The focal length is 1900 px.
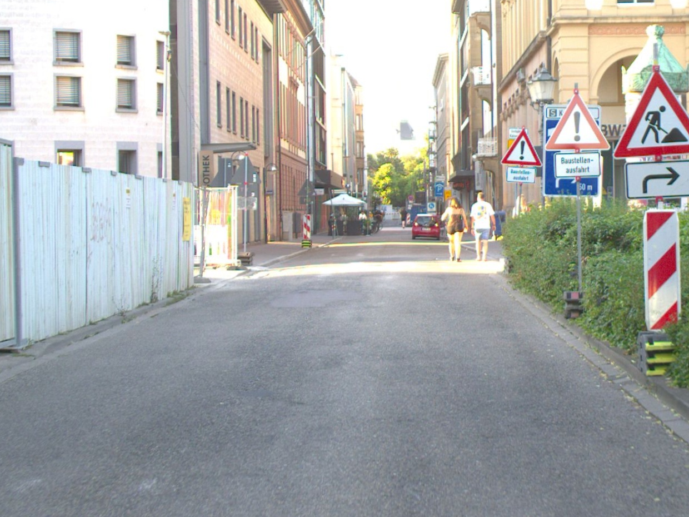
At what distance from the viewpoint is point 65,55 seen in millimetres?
51734

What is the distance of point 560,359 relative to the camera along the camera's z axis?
19.0m

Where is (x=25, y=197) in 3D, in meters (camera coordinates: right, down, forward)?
(-3.36, -0.64, 20.15)

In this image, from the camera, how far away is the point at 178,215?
31456 mm

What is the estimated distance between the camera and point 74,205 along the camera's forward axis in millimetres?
22696

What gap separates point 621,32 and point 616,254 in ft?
124

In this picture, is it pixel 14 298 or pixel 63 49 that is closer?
pixel 14 298

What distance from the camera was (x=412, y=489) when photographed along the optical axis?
10314 mm

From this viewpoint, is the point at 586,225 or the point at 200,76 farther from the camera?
the point at 200,76

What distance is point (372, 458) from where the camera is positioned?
1139cm

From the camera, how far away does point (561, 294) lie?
2838cm

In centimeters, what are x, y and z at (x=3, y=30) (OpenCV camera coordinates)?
(-917, -609, 5138)

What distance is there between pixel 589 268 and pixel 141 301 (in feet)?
22.0

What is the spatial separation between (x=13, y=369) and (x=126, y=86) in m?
35.2

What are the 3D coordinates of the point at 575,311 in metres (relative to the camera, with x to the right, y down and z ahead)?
(3.07, 0.70, 25.20)

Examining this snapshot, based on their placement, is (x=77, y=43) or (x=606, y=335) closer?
(x=606, y=335)

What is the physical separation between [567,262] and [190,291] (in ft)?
25.4

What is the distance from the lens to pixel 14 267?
19613 mm

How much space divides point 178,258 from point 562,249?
7858 mm

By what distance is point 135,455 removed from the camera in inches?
469

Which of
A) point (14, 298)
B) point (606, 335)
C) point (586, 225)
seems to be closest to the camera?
point (14, 298)

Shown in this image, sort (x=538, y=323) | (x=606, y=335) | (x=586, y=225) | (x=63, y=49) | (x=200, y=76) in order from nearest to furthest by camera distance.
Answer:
(x=606, y=335) → (x=538, y=323) → (x=586, y=225) → (x=63, y=49) → (x=200, y=76)

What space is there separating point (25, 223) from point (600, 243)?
884 cm
